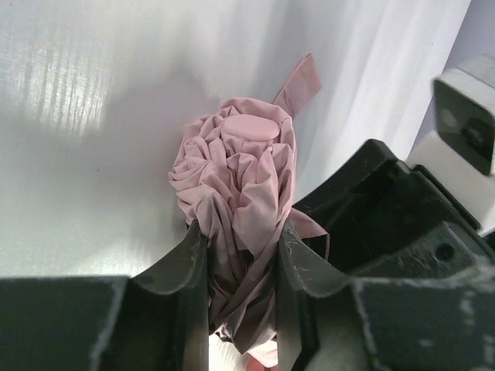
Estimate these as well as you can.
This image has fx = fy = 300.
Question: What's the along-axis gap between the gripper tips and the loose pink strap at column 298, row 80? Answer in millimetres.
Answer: 95 millimetres

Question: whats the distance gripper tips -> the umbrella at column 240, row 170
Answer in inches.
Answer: 1.5 inches

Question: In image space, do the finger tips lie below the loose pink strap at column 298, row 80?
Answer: yes

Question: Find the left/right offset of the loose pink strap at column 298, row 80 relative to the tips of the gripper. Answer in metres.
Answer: 0.034 metres to the right

